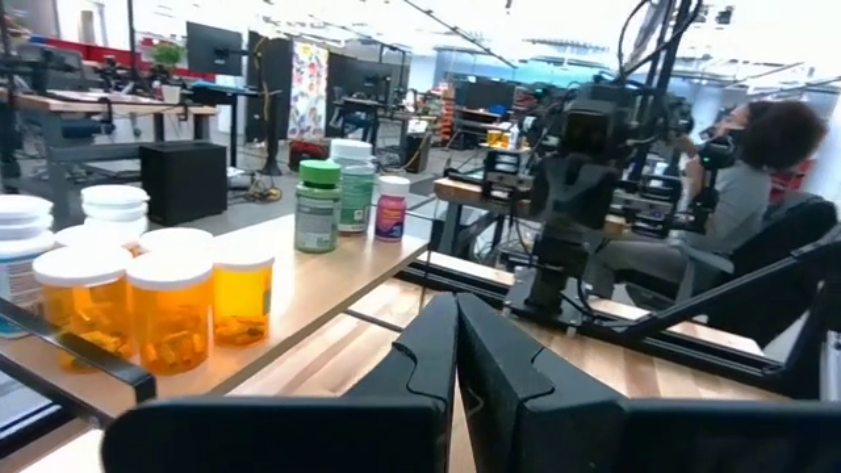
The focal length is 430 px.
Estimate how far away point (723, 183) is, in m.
1.631
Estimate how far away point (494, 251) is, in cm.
272.9
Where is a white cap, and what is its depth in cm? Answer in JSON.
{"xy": [74, 267], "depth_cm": 23.3}
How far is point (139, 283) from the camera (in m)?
0.237
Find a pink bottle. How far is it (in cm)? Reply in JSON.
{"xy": [389, 225], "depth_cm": 53.9}
